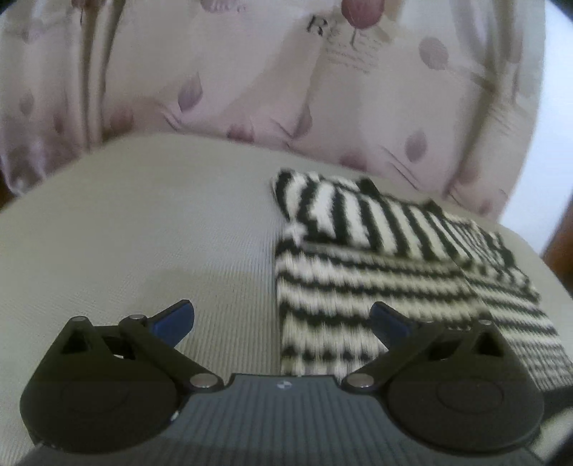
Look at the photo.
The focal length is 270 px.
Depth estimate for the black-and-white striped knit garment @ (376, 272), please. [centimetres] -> roughly 25.6 centimetres
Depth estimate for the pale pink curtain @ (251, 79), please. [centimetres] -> roughly 47.9 centimetres
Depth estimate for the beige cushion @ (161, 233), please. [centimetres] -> roughly 24.3 centimetres
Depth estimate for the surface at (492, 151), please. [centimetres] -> roughly 49.1 centimetres
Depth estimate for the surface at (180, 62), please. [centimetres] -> roughly 44.1 centimetres
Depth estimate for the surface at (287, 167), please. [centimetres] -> roughly 47.3 centimetres
